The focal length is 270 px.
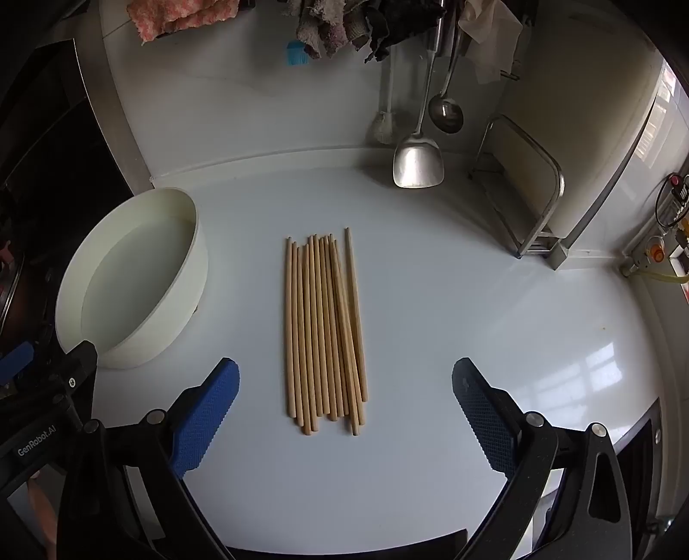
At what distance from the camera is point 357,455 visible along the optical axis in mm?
230

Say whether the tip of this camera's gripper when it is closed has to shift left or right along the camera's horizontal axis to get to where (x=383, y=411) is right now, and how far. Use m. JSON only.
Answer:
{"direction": "right", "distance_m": 0.038}

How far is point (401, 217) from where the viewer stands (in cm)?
40.1

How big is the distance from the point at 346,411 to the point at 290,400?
5.8 centimetres

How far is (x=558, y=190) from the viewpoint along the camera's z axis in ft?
0.824

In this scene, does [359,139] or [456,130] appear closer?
[456,130]

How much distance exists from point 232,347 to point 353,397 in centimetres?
15.0

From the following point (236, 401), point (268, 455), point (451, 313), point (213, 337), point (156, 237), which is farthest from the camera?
point (156, 237)

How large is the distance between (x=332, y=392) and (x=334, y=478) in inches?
3.64

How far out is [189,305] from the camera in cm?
27.7

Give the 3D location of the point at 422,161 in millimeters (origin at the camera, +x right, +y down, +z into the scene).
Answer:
(127, -219, 390)

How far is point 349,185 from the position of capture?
1.450ft

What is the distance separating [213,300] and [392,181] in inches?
14.23

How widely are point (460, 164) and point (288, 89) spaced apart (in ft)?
1.204

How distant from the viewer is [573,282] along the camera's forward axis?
0.347 m

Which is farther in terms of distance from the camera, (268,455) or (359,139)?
(359,139)

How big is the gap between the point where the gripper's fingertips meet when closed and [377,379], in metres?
0.158

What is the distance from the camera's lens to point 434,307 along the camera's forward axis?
1.048ft

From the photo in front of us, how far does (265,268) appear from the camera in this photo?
1.133 feet

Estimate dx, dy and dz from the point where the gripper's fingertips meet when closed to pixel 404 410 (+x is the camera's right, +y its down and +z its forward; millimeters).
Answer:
(61, 87, 125)

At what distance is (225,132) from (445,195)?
1.382 feet

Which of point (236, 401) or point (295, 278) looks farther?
point (295, 278)

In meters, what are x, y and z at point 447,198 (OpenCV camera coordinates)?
(0.184, -0.171, 0.433)

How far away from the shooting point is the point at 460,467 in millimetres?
218

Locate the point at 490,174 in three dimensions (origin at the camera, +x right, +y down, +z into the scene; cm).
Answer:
(29.8, -24.4, 45.0)

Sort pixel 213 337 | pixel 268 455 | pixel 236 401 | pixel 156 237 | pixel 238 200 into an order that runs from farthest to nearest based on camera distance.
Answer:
1. pixel 238 200
2. pixel 156 237
3. pixel 213 337
4. pixel 236 401
5. pixel 268 455

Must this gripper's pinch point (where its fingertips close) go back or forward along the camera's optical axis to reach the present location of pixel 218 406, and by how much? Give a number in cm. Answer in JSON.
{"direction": "back", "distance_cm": 4.2}
